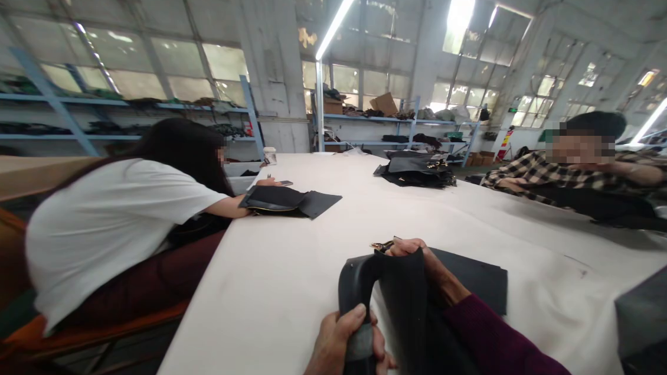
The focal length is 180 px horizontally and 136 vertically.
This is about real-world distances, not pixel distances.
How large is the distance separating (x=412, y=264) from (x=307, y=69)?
4.302m

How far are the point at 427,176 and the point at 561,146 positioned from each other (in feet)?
2.026

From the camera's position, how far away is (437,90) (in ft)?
13.066

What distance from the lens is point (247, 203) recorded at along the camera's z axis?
0.698 m

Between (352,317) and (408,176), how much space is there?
103.3cm

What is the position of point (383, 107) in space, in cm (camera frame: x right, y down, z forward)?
(90.8, -191.1, 329.0)

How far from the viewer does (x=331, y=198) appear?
2.665ft

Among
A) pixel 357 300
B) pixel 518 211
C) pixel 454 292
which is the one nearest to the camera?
pixel 357 300

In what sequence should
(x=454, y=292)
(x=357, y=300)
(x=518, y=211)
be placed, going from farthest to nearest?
(x=518, y=211) > (x=454, y=292) > (x=357, y=300)

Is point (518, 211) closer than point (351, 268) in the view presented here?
No

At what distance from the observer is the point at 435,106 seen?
3.894 m

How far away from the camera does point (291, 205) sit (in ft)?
2.406

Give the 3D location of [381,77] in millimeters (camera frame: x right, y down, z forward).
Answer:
(964, -2855, 3612)

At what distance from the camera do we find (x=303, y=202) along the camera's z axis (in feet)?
2.265

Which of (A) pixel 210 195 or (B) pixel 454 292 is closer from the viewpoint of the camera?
(B) pixel 454 292

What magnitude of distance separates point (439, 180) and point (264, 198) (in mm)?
846

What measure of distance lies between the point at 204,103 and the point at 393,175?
358.1cm

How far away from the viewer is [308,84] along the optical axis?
3.571 metres

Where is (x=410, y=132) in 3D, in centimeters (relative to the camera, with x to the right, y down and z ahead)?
(157.4, -149.0, 359.9)

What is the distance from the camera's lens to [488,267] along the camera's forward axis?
1.110ft

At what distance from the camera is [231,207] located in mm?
670

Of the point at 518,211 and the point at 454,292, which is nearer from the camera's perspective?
the point at 454,292

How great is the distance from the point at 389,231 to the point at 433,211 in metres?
0.253
